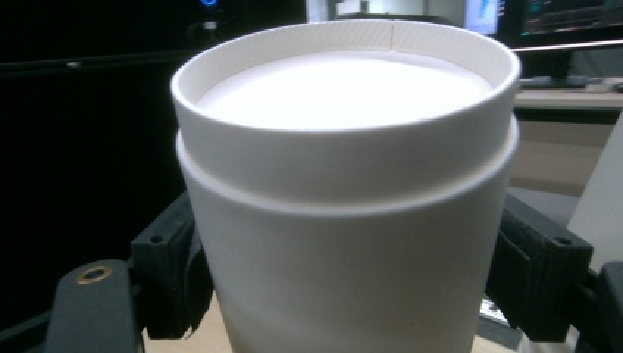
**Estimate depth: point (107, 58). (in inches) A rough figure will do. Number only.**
34

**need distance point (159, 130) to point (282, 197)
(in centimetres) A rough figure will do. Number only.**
105

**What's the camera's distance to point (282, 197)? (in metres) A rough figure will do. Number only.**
0.05

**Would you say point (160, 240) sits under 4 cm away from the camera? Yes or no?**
no

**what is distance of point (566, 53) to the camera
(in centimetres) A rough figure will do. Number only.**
202

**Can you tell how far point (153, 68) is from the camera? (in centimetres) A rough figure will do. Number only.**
96

